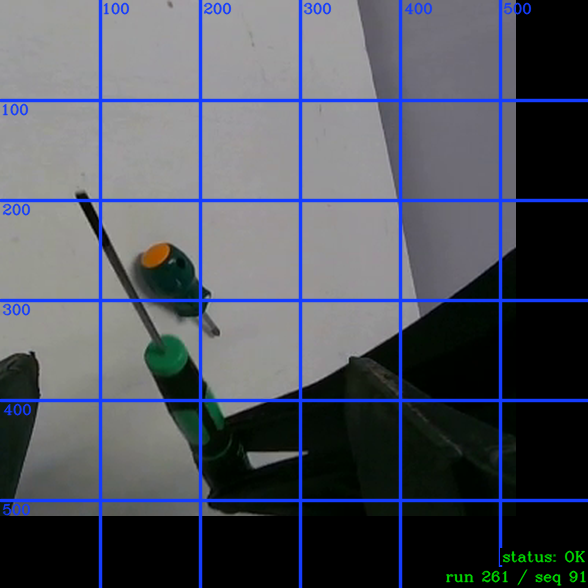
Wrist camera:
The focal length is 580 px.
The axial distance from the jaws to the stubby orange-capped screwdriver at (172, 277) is 18.2 cm.
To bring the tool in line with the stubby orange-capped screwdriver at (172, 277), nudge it left.
